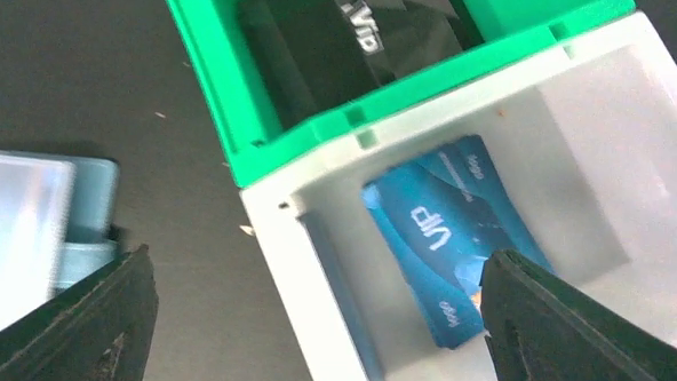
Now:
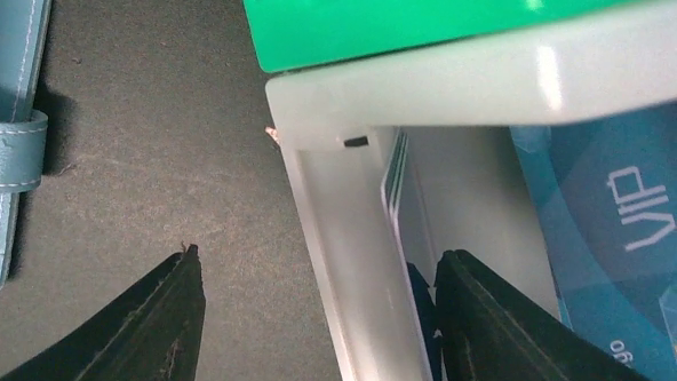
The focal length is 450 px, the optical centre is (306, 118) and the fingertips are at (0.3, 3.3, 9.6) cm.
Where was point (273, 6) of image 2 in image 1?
[241, 156]
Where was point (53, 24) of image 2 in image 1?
[119, 188]
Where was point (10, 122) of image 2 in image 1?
[93, 243]
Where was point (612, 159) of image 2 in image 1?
[410, 204]
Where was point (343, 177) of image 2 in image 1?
[283, 223]
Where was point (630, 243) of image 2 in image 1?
[432, 245]
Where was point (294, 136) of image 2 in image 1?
[259, 210]
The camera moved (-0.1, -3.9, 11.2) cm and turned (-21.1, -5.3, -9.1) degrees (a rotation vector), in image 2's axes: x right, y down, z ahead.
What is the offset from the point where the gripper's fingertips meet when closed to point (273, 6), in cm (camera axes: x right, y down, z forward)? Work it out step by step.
In image 1: (241, 156)
Lens distortion: small, but the shift is too small to rely on once the turn is undone
Depth ≈ 8.2 cm
Right of the camera = (x - centre x) * depth / focal length = (273 - 306) * 8.2 / 450 = -0.6 cm
Down from the camera = (y - centre y) * depth / focal length = (6 - 118) * 8.2 / 450 = -2.0 cm
Offset = (right, down, depth) - fingertips = (-0.6, -2.0, 8.2) - (0.3, 3.3, 9.6) = (-0.9, -5.3, -1.4) cm
Would closing now pinch that exact spot? no
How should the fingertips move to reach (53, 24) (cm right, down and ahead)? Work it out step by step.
In image 1: (119, 188)
Lens distortion: small
With the camera's turn undone = (119, 188) rotated by (21.1, 5.3, 9.1) degrees = (167, -6)
Disparity in x = 167 - 53 = 114 px
Pixels from centre = 167 - 306 = -139 px
Depth = (focal length * move right - pixels from centre * move ahead) / disparity = (450 * (-0.1) - (-139) * 11.2) / 114 = (-45 - (-1556.8)) / 114 = 1511.8 / 114 = 13.3 cm
Right of the camera = (x - centre x) * depth / focal length = (53 - 306) * 13.3 / 450 = -7.5 cm
Down from the camera = (y - centre y) * depth / focal length = (24 - 118) * 13.3 / 450 = -2.8 cm
Offset = (right, down, depth) - fingertips = (-7.5, -2.8, 13.3) - (0.3, 3.3, 9.6) = (-7.8, -6.1, 3.7) cm
Would closing now pinch that exact spot? no
